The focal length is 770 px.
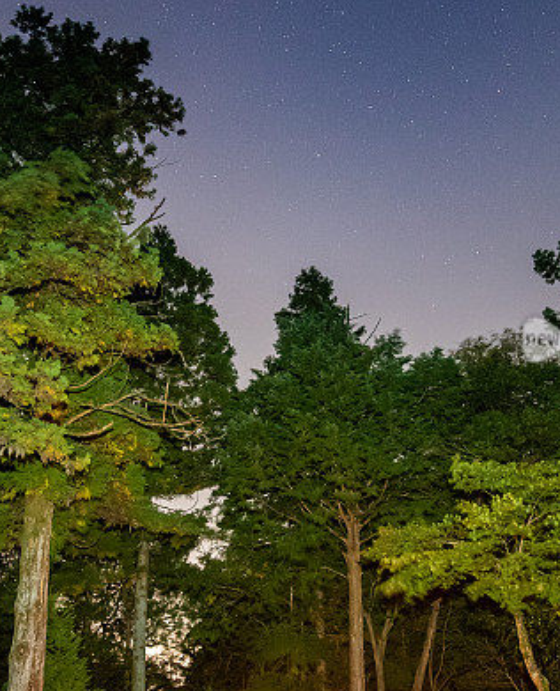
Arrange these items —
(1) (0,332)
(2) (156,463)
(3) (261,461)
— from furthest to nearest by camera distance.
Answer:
1. (3) (261,461)
2. (2) (156,463)
3. (1) (0,332)

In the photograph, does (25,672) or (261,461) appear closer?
(25,672)

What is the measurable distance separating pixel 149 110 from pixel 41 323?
6931 millimetres

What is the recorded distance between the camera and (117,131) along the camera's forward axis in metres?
18.3

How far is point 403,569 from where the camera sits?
45.0 ft

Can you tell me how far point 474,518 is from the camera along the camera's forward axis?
12.9 metres

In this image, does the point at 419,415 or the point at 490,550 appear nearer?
the point at 490,550

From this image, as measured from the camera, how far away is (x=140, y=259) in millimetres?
15633

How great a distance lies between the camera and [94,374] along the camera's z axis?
57.2 feet

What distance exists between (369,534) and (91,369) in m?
10.8

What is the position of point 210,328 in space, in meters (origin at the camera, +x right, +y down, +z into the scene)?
(-2.16, -0.53, 23.77)

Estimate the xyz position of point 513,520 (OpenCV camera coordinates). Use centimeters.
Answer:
(387, 290, 1290)

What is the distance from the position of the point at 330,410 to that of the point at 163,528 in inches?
265

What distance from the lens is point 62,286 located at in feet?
51.4

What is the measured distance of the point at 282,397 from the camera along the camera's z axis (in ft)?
76.7

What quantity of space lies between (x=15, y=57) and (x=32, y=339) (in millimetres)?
7069

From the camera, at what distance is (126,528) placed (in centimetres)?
2230

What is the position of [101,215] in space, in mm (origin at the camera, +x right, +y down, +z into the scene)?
(-3620, -2650, 15655)

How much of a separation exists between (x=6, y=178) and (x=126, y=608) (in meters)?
19.1

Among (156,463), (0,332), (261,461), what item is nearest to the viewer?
(0,332)

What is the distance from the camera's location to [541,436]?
68.3 ft

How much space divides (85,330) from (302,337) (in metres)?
12.5

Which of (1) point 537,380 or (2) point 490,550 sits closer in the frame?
(2) point 490,550
